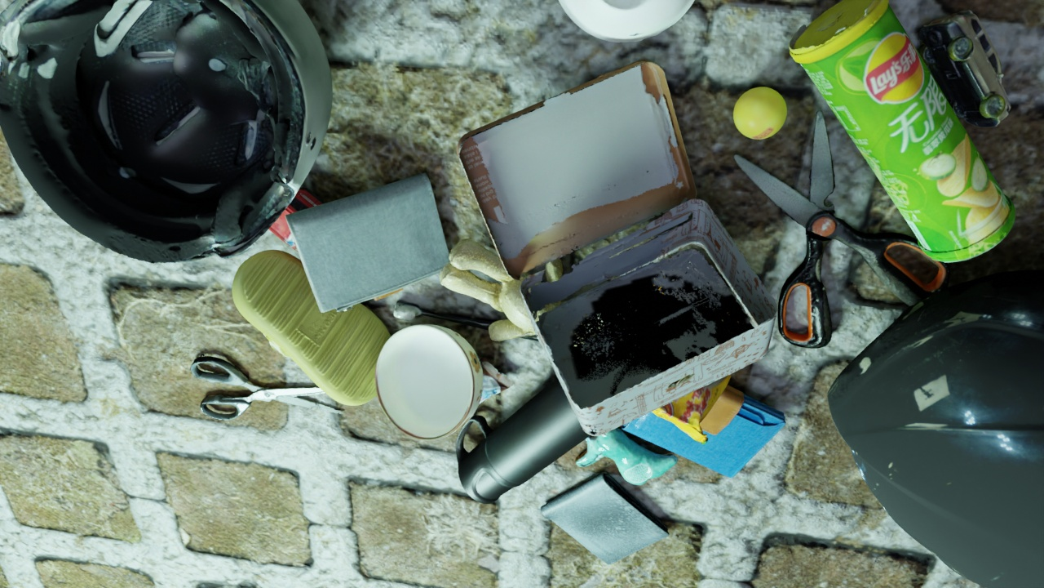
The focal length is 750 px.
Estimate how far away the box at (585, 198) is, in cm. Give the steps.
Edge pixels: (547, 99), (686, 394)
Physical size ≈ 26.9 cm
Apparent size = sqrt((686 - 547)^2 + (394 - 99)^2) = 326 px
Distance = focal length * physical size / apparent size = 750 * 26.9 / 326 = 61.9 cm
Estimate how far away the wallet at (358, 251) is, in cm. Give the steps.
Edge pixels: (303, 266), (440, 220)
Physical size ≈ 13.3 cm
Apparent size = sqrt((440 - 303)^2 + (266 - 220)^2) = 145 px
Distance = focal length * physical size / apparent size = 750 * 13.3 / 145 = 68.8 cm
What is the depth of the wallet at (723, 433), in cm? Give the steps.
Edge pixels: (623, 429), (784, 419)
Physical size ≈ 16.3 cm
Apparent size = sqrt((784 - 623)^2 + (429 - 419)^2) = 161 px
Distance = focal length * physical size / apparent size = 750 * 16.3 / 161 = 75.9 cm
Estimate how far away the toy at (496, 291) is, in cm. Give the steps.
Edge pixels: (451, 249), (532, 336)
Physical size ≈ 11.1 cm
Apparent size = sqrt((532 - 451)^2 + (336 - 249)^2) = 119 px
Distance = focal length * physical size / apparent size = 750 * 11.1 / 119 = 70.0 cm
